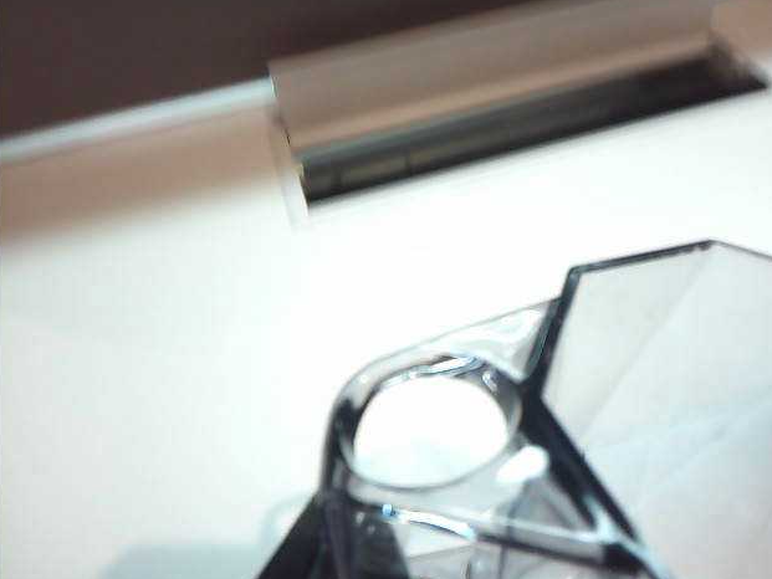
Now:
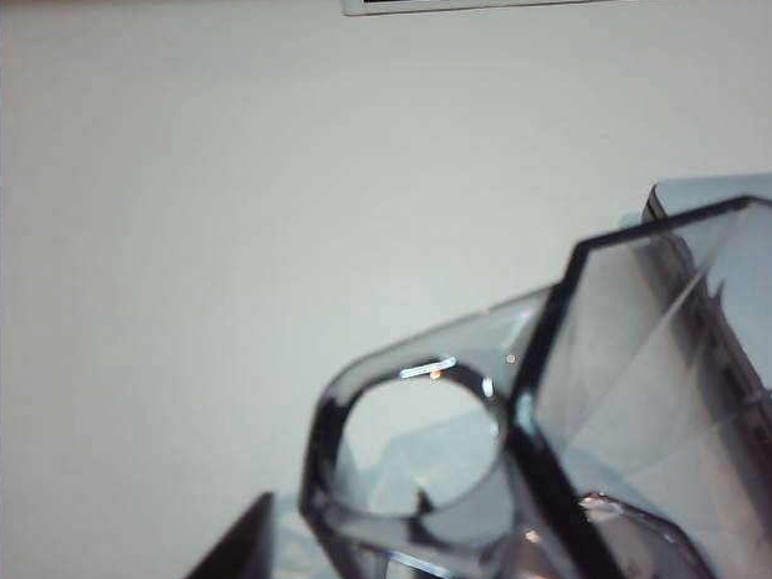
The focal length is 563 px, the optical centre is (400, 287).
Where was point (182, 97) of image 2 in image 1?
[159, 360]
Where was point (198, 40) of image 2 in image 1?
[160, 277]
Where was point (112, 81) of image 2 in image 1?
[91, 349]
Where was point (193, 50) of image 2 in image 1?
[158, 293]
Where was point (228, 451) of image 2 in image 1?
out of view
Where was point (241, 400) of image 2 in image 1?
out of view
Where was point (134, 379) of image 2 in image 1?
out of view
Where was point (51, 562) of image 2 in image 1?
out of view
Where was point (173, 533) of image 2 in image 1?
out of view
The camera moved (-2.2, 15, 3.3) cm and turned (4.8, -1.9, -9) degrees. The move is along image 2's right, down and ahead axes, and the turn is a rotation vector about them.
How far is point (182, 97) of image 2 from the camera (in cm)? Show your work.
Match in image 1: (159, 360)
Lens distortion: small
Corrected for the turn = (159, 360) rotated by (-4.8, 1.9, 9) degrees = (166, 370)
Shift in y = 370 - 97 = 273 px
Pixels from centre = 370 - 287 = 83 px
Depth = (focal length * move down - pixels from centre * move ahead) / shift = (563 * 15 - 83 * 3.3) / 273 = (8445 - 273.9) / 273 = 8171.1 / 273 = 29.9 cm
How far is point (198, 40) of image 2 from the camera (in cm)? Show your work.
Match in image 1: (160, 277)
Lens distortion: small
Corrected for the turn = (160, 277) rotated by (-4.8, 1.9, 9) degrees = (183, 288)
Shift in y = 288 - 40 = 248 px
Pixels from centre = 288 - 287 = 1 px
Depth = (focal length * move down - pixels from centre * move ahead) / shift = (563 * 15 - 1 * 3.3) / 248 = (8445 - 3.3) / 248 = 8441.7 / 248 = 34.0 cm
